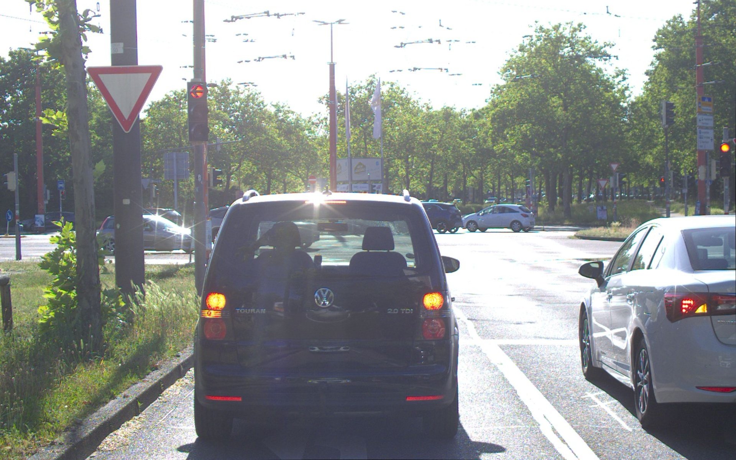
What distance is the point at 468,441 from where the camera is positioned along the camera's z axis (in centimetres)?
867

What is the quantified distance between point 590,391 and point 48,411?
4.69 metres

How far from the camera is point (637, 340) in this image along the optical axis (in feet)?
31.5

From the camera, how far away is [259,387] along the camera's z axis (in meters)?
8.03

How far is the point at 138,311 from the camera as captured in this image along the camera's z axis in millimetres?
13024

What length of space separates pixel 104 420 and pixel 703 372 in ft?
12.7

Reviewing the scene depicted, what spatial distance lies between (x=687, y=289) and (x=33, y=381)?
15.8 ft

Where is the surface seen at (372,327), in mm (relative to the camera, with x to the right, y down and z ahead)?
(44, 619, 8037)

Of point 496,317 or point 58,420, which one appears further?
point 496,317

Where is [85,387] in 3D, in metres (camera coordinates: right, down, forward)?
(-2.08, 1.19, 9.75)

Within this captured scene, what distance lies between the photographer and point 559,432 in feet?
29.4

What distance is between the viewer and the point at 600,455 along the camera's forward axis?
26.6ft

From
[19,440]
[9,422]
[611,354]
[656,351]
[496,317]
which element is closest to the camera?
[19,440]

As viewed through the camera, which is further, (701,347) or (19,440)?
(701,347)

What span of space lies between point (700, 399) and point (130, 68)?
8.34 meters

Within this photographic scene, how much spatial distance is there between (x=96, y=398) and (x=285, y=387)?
91.3 inches

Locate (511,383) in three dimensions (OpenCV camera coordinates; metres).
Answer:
(1.28, 1.38, 11.51)

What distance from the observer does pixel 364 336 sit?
316 inches

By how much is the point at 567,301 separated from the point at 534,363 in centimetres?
919

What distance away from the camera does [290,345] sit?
800 centimetres

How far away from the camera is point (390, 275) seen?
316 inches

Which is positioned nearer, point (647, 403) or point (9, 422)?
point (9, 422)

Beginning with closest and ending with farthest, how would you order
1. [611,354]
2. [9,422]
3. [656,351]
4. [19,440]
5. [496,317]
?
[19,440]
[9,422]
[656,351]
[611,354]
[496,317]
